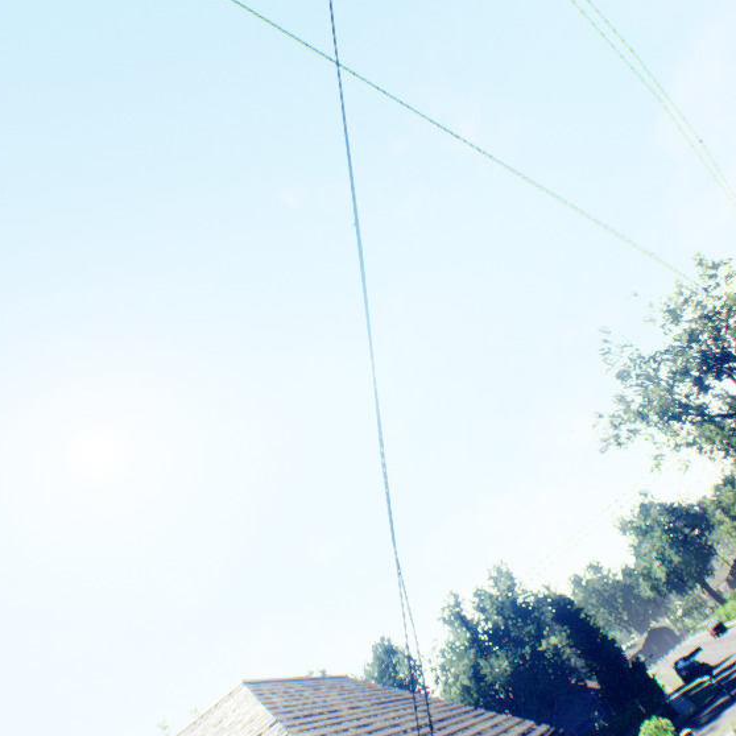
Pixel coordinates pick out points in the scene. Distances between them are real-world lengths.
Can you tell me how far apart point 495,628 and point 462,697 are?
20.5ft

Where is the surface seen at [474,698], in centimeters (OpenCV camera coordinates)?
(836, 2596, 3401)

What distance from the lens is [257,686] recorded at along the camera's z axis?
35.9 feet

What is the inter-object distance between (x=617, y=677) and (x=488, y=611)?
32.4 ft

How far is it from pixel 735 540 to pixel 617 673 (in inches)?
2329

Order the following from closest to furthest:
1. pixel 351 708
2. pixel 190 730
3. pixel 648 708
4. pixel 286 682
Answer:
pixel 351 708
pixel 190 730
pixel 286 682
pixel 648 708

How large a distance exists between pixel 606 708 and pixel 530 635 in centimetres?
1054

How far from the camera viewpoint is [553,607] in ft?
120

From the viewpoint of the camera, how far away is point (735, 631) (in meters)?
50.6

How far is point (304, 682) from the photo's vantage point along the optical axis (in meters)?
12.6

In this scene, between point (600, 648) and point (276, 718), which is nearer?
point (276, 718)

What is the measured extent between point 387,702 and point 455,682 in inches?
1232

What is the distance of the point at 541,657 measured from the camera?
33998mm

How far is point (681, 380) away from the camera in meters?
38.3

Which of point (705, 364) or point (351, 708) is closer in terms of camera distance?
point (351, 708)

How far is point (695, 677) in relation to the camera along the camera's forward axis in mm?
38432

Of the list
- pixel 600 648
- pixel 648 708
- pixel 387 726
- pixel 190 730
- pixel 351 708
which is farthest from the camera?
pixel 600 648

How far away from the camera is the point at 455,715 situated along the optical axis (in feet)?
37.6

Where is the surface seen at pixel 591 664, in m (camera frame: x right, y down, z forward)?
(17.35, 22.94, 33.48)

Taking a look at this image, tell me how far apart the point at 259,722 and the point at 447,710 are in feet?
19.8

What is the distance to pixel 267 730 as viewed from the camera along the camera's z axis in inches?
321

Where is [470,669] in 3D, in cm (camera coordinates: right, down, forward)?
(837, 2464, 3532)

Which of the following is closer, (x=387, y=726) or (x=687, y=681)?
(x=387, y=726)
